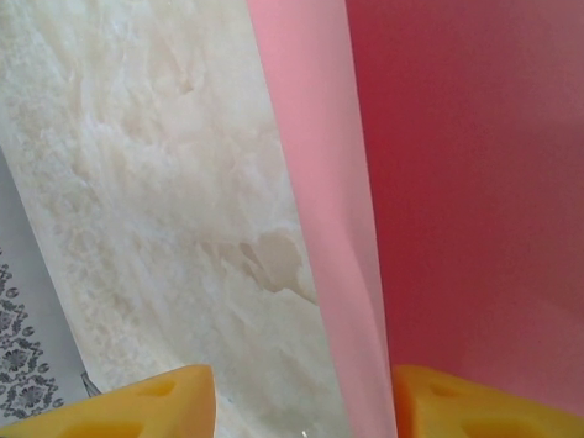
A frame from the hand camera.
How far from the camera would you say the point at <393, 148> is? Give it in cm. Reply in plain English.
Relative to the camera, the point at <393, 148> sits at a depth of 11.7cm.
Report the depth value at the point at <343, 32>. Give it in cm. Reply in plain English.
From where the picture was taken, the point at <343, 32> is about 11.5cm away.
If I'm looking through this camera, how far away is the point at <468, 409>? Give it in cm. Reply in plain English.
From the viewpoint of this photo, the point at <468, 409> is 7.2cm away.
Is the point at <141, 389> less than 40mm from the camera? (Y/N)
N
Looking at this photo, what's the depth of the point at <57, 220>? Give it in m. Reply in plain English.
Relative to the camera, the point at <57, 220> sits at a depth of 0.460m.
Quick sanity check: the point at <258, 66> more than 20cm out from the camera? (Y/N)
N
